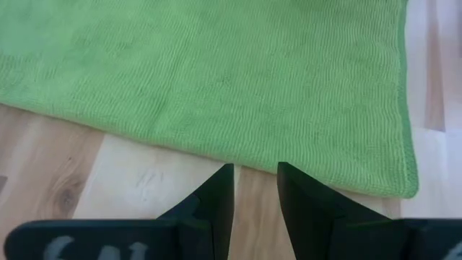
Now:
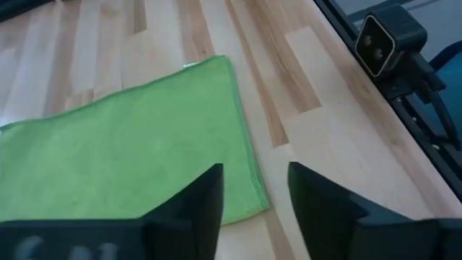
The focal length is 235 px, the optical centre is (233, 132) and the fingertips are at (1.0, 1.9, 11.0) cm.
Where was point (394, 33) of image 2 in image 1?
out of view
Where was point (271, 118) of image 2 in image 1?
[432, 92]
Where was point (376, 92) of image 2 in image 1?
out of view
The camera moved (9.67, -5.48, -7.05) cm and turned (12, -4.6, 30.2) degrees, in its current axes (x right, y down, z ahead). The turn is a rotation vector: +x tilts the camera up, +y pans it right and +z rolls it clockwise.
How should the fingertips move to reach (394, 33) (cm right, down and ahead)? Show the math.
Same point in image 1: out of view, so can't triangulate
Depth ≈ 18.5 cm
Right of the camera ≈ 12.9 cm
Down from the camera ≈ -7.9 cm
Offset = (right, down, depth) - fingertips = (12.9, -7.9, 18.5) - (1.0, 1.9, 11.0) = (11.9, -9.8, 7.5) cm
Between the fingers? no
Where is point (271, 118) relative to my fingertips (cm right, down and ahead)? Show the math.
Same point in image 1: (432, 92)
Lens distortion: small
With the camera's turn undone = (432, 92) rotated by (-12, 4.6, -30.2) degrees = (416, 39)
Shift in x = 416 - 271 = 145 px
Pixels from centre = 416 - 233 = 183 px
Depth = (focal length · move right - pixels from centre · move ahead) / shift = (235 · 9.67 - 183 · (-7.05)) / 145 = (2272.45 - (-1290.15)) / 145 = 3562.6 / 145 = 24.6 cm
Right of the camera = (x - centre x) · depth / focal length = (271 - 233) · 24.6 / 235 = 4.0 cm
Down from the camera = (y - centre y) · depth / focal length = (118 - 132) · 24.6 / 235 = -1.5 cm
Offset = (right, down, depth) - fingertips = (4.0, -1.5, 24.6) - (1.0, 1.9, 11.0) = (3.0, -3.4, 13.6) cm
Between the fingers? no
